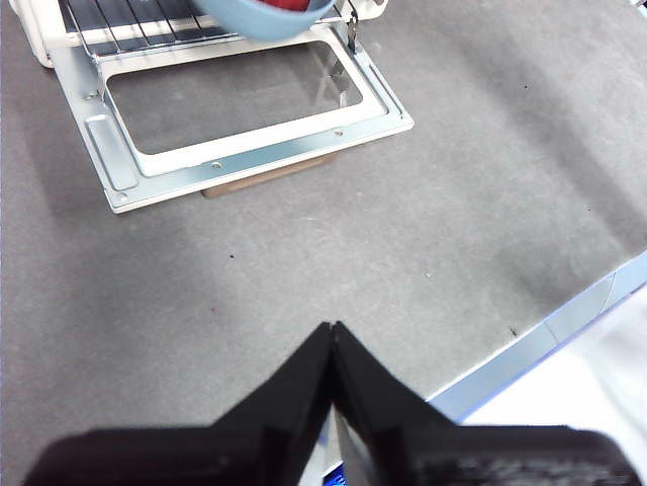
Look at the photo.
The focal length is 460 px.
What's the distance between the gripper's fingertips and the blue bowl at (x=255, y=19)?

0.288 m

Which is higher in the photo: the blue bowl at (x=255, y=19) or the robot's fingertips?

the blue bowl at (x=255, y=19)

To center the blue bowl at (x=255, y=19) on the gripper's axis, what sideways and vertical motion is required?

left by 0.056 m and up by 0.107 m

